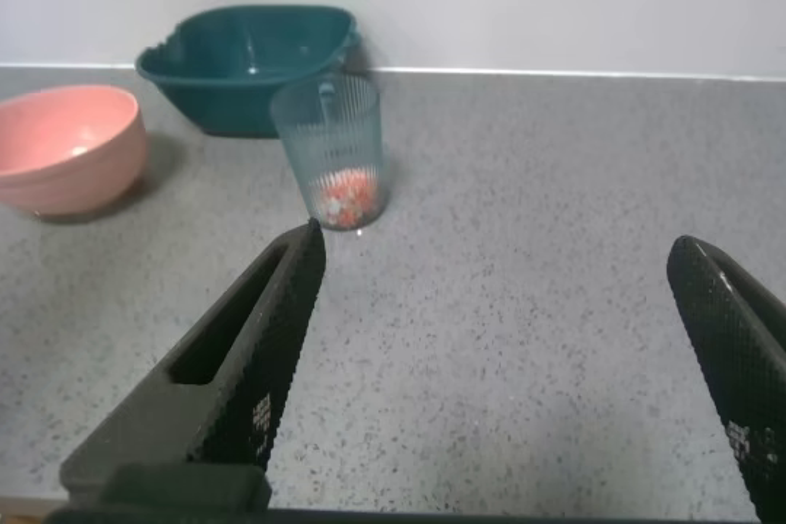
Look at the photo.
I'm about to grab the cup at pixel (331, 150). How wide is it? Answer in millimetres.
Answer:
Approx. 73 millimetres.
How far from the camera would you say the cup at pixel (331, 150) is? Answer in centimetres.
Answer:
Approx. 35.2 centimetres.
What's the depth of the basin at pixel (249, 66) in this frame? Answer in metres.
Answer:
Approx. 0.602 metres.
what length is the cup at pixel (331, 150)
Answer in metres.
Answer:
Approx. 0.130 metres.
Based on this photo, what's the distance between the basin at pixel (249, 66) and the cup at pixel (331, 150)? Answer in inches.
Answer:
Approx. 13.7 inches.
